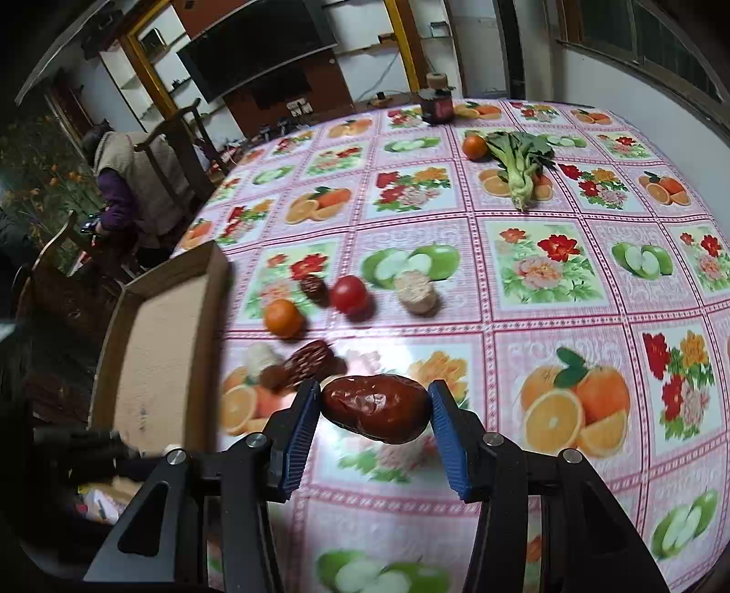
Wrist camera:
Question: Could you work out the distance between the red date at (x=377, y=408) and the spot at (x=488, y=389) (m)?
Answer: 0.099 m

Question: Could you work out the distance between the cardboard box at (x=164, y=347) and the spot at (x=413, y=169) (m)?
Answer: 0.382 m

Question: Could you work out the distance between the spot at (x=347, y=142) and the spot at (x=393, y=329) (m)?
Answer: 0.382 m

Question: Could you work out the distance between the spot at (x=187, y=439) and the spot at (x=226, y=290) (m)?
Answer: 0.180 m

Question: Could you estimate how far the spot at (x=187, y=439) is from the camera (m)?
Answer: 0.175 m

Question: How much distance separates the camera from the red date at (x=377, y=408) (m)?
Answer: 0.106 m

